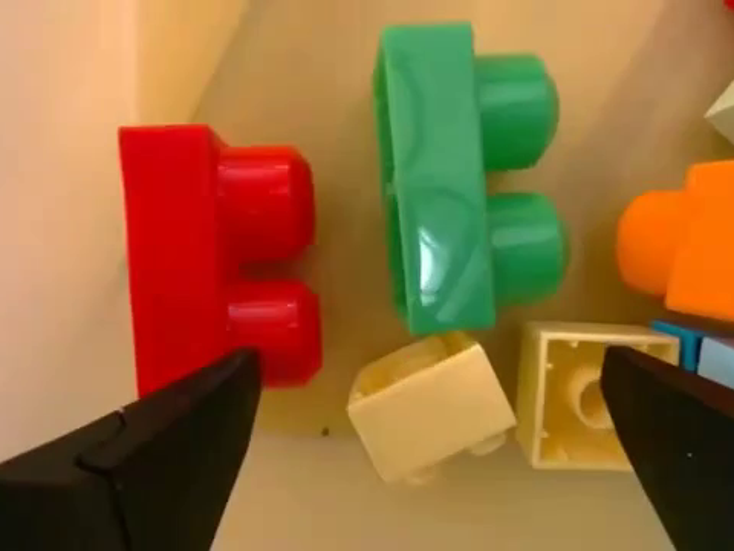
<question>Compare the depth of the point at (29, 378) and the point at (416, 259). Which is farther?</question>
<answer>The point at (29, 378)</answer>
<question>Which is closer: the point at (130, 135), the point at (77, 300)?</question>
<answer>The point at (130, 135)</answer>
<question>distance camera the point at (139, 294)</question>
<answer>110 mm</answer>
<question>Give the depth of the point at (94, 187) relative to the camera.</question>
<answer>143 mm</answer>
<question>How far is the point at (3, 524) from where the picture was taken?</question>
<answer>45 mm</answer>
